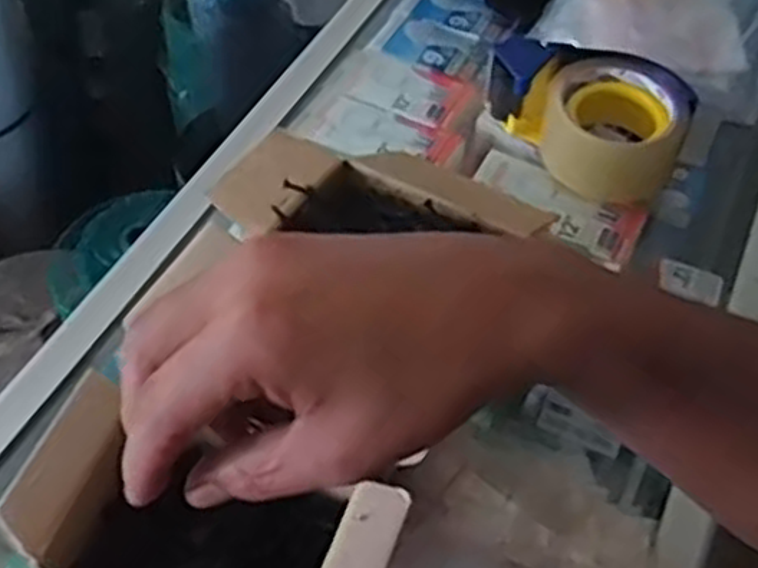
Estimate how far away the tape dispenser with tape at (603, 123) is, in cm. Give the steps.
Opposite edges: (488, 82), (684, 145)
Physical span ≈ 14.7 cm
Span in pixels = √((684 - 488)² + (145 - 82)²) = 206 px
Focal length ≈ 960 px
Distance from the camera = focal length · physical span / span in pixels = 960 · 14.7 / 206 = 68.5 cm
